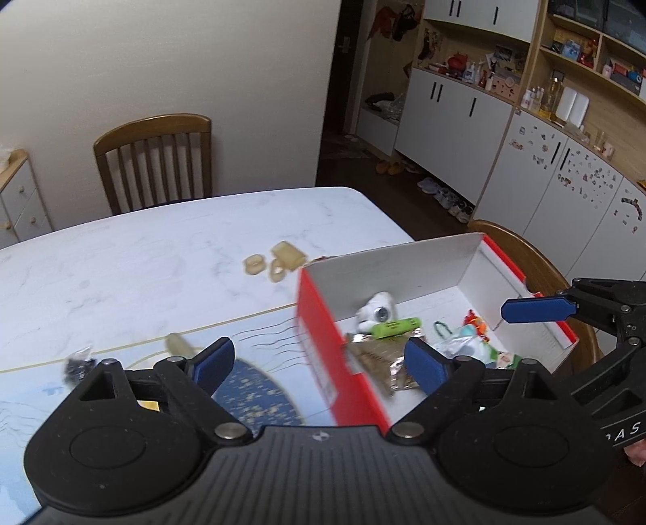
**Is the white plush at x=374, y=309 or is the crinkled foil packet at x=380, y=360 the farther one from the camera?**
It's the white plush.

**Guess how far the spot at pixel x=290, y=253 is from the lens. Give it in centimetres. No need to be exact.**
Roughly 44 centimetres from the viewpoint.

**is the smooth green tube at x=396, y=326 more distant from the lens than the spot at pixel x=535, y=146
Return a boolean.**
False

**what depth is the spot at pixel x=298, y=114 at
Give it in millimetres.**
About 1176 millimetres from the camera.

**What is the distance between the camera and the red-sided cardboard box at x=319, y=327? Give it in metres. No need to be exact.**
0.27 metres, roughly.

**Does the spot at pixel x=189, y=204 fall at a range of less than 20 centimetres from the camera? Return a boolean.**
False

